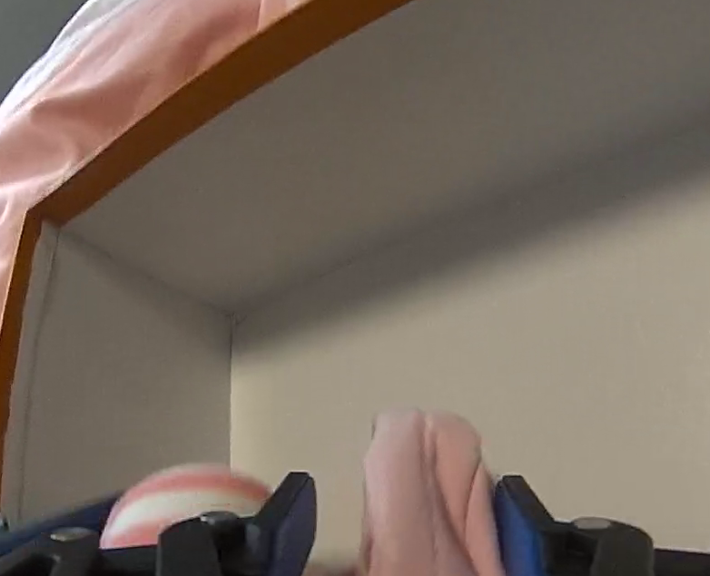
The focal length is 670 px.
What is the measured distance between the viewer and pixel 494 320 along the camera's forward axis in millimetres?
240

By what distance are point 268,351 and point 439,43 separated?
0.533ft

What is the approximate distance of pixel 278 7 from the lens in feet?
1.047

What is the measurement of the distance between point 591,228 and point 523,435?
77 millimetres

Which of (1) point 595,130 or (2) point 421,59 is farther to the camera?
(1) point 595,130

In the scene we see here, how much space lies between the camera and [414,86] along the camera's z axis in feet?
0.665

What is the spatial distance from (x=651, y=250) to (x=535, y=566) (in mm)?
153

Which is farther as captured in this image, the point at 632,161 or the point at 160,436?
the point at 160,436

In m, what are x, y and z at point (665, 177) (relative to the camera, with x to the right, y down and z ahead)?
(0.107, -0.040, 0.220)

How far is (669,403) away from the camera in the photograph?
0.191 m

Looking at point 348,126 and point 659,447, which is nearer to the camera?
point 659,447

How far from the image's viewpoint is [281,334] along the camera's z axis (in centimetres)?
29.9

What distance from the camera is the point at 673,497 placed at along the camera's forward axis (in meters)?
0.179

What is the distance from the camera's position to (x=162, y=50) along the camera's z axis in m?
0.332

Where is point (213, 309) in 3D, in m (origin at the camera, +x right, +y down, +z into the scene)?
(-0.066, 0.010, 0.316)

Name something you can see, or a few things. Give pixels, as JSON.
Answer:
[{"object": "folded pink garment", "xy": [428, 536]}]

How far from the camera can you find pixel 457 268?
0.845 ft

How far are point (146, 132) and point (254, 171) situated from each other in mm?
41
